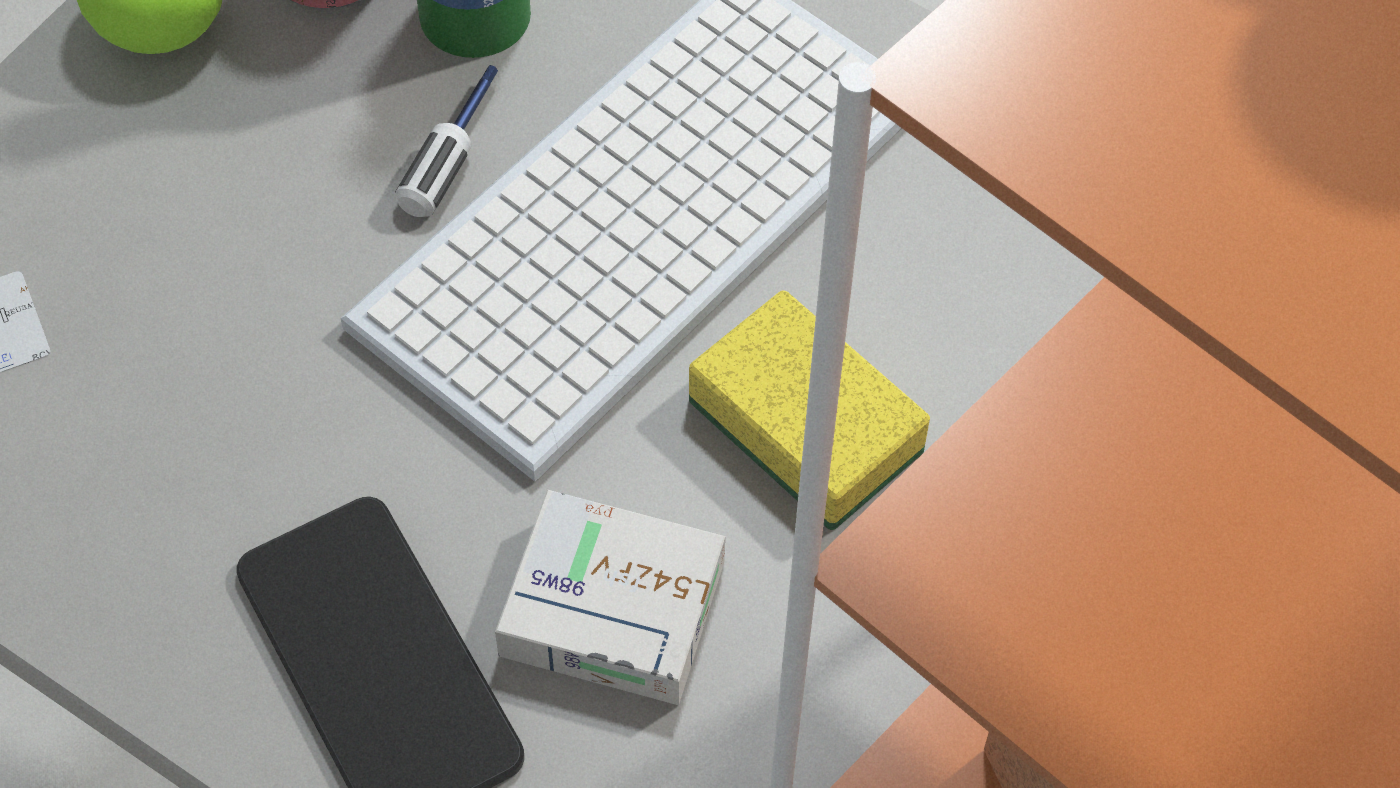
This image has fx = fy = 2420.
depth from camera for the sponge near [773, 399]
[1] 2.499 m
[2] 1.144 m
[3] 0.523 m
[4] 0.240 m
2
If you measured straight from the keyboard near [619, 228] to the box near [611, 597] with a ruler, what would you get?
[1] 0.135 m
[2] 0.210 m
2
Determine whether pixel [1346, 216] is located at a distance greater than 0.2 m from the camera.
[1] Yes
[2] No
1
